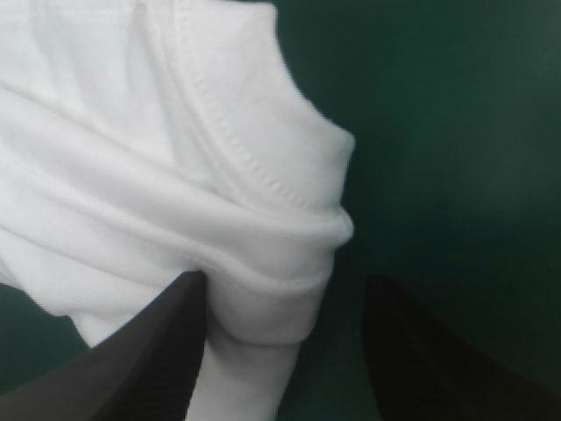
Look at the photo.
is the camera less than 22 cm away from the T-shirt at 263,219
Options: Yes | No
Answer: Yes
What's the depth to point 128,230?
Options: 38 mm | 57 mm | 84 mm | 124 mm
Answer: 124 mm
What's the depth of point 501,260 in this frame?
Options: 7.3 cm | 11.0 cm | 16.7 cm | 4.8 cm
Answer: 11.0 cm
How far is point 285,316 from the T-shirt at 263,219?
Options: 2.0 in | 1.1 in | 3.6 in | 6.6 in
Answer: 1.1 in
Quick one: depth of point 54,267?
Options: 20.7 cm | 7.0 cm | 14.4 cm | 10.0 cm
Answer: 14.4 cm
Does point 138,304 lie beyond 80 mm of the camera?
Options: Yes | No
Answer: Yes
